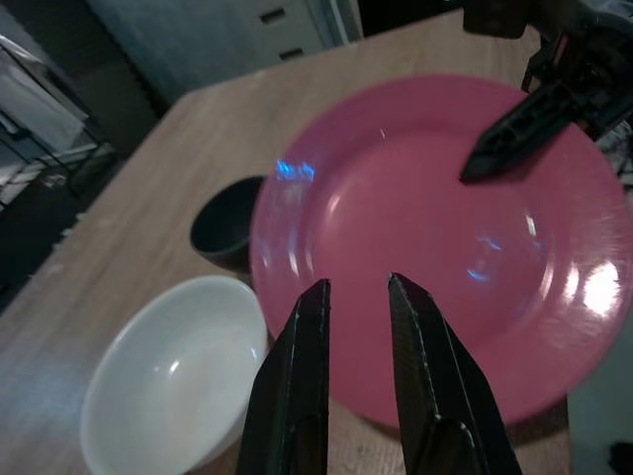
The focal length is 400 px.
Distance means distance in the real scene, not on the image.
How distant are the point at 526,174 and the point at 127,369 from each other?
0.338 meters

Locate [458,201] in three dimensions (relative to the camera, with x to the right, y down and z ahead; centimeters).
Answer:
(9.0, -2.2, 26.4)

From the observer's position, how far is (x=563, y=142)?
0.233 metres

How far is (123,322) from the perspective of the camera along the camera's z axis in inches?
16.80

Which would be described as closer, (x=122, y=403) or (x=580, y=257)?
(x=580, y=257)

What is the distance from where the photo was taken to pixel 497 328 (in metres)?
0.225

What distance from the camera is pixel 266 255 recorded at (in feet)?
0.904

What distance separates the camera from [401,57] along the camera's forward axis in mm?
567

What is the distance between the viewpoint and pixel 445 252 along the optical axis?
255mm

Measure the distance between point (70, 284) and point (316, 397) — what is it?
566 millimetres

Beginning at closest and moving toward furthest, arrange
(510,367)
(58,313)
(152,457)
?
(510,367) < (152,457) < (58,313)

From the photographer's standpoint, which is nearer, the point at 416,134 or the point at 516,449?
the point at 516,449

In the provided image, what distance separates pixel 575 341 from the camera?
0.200 meters

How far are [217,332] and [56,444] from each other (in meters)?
0.167

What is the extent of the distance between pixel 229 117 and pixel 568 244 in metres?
0.585

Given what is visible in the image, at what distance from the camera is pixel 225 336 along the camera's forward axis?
332 mm

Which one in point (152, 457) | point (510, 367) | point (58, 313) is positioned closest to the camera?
point (510, 367)

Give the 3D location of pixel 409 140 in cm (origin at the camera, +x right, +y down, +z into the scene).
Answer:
(6.4, -6.8, 29.0)

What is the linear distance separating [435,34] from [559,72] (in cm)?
38.9

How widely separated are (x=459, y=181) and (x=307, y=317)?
0.211m

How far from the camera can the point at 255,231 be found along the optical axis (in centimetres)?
28.1

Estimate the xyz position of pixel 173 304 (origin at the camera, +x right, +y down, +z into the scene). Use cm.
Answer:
(-12.8, 6.1, 35.2)
